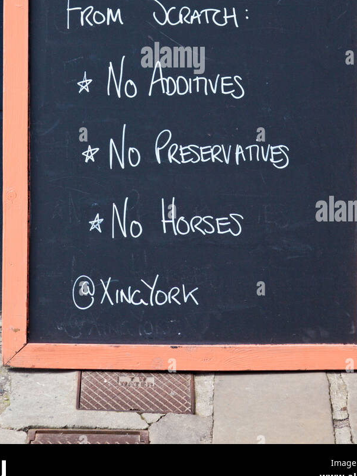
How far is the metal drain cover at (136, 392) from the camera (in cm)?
541.4
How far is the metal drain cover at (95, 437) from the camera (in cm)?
505.5
